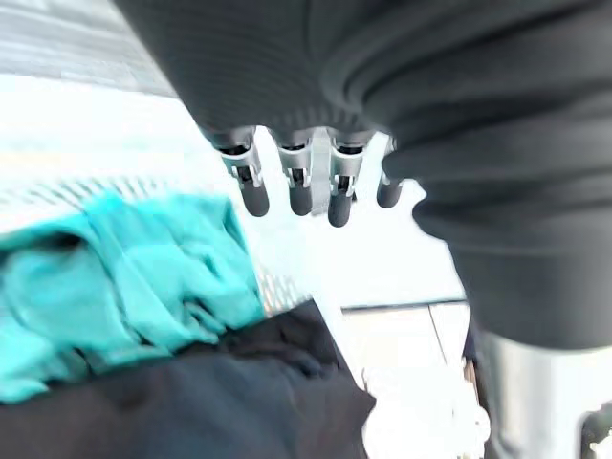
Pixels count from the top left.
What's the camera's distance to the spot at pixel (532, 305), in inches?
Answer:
Roughly 2.5 in
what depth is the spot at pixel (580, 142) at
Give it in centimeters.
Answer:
Roughly 4.9 cm
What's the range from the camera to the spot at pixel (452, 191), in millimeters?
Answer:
Roughly 66 mm
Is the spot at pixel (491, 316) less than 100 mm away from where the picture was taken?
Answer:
Yes
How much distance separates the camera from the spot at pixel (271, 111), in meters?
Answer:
Roughly 0.085 m
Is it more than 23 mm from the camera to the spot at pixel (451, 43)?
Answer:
Yes
